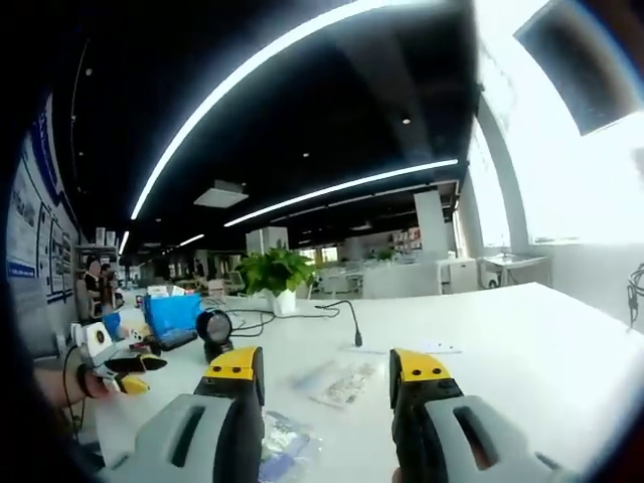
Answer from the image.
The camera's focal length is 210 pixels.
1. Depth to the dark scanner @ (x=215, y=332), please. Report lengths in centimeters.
about 40.6 cm
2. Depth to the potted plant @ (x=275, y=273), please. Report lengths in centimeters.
about 88.8 cm
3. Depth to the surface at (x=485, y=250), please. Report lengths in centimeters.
about 303.6 cm
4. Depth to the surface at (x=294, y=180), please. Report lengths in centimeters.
about 385.3 cm
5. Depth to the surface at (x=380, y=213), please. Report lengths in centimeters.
about 536.7 cm
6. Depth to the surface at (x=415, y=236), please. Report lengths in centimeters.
about 507.3 cm
